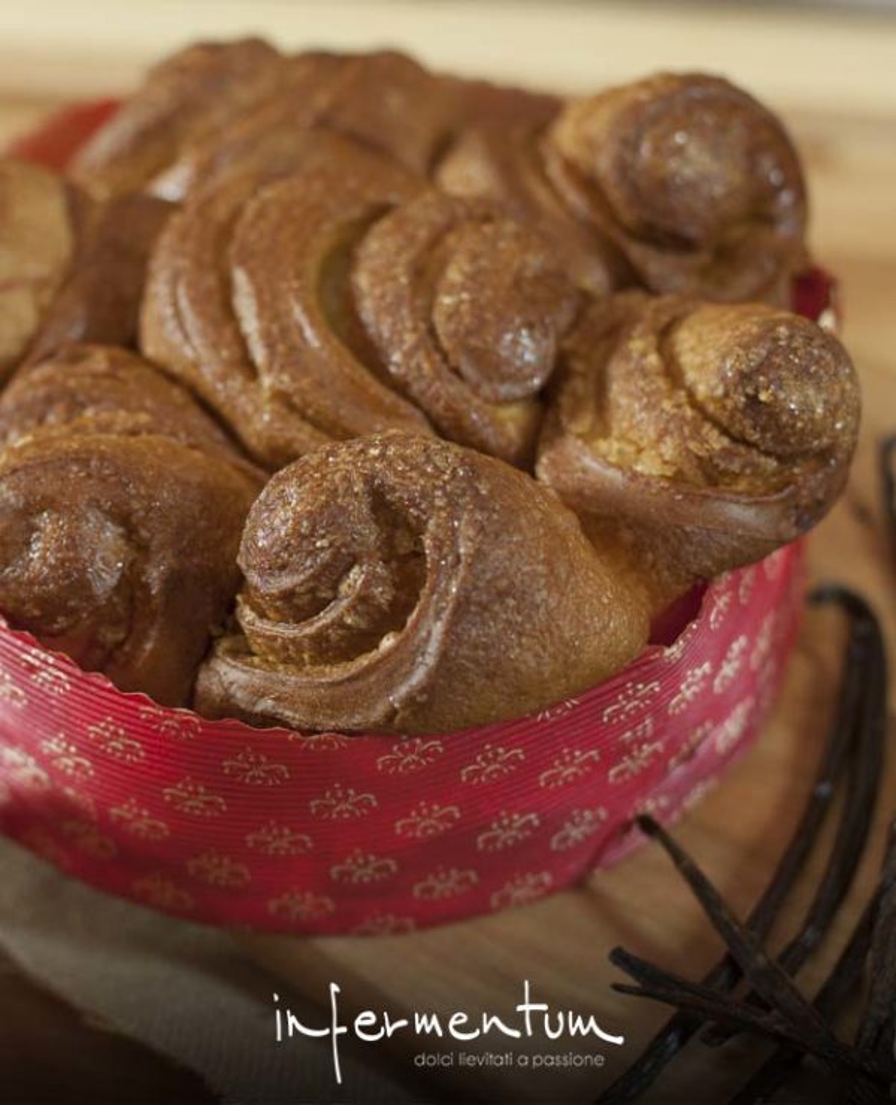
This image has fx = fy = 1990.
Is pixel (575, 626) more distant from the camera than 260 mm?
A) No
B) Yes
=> B)
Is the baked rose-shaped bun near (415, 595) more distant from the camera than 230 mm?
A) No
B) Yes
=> B)
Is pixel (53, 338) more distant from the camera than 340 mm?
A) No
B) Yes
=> B)
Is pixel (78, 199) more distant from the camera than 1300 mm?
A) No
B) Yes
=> A)
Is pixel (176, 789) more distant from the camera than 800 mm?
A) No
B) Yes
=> A)
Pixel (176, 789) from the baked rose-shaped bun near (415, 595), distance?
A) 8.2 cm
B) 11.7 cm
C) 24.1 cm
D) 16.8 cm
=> A)
